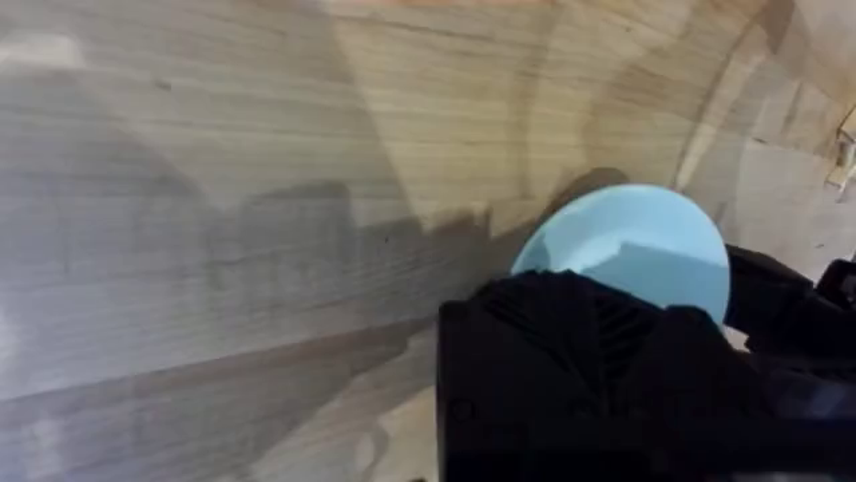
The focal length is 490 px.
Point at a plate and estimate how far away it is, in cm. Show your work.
Position in the image: (629, 243)
Opposite edges: (547, 220), (729, 265)
Size in pixels = sqrt((729 - 547)^2 + (265 - 220)^2) = 187 px
True size: about 7.4 cm
Distance from the camera = focal length * true size / size in pixels = 490 * 7.4 / 187 = 19.4 cm
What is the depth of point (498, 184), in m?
0.18
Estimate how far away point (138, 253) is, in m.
0.11
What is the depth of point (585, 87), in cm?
18.9
